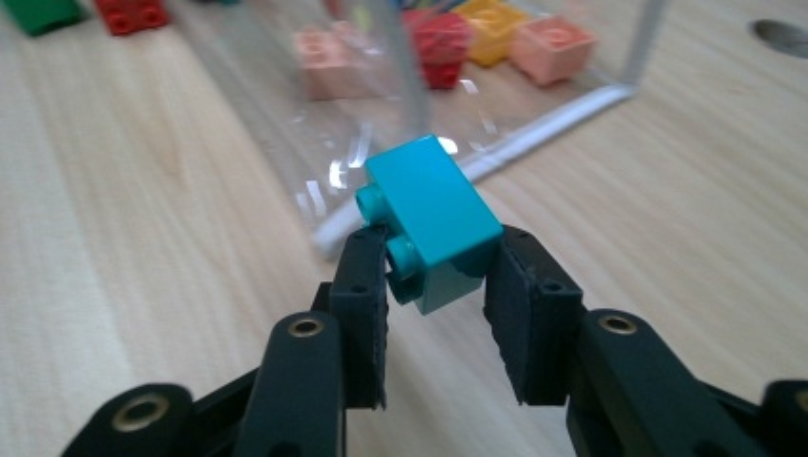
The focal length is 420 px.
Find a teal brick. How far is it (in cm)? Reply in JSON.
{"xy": [435, 216], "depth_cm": 8.9}
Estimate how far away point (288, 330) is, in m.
0.067
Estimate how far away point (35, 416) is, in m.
0.123
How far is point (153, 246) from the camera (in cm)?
15.8
